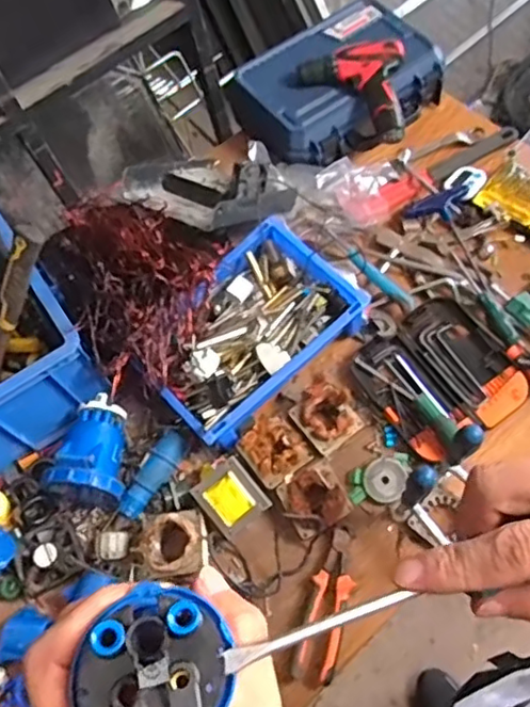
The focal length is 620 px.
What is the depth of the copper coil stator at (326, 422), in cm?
91.0
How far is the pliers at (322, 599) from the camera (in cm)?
81.8
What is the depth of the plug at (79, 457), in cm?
87.4
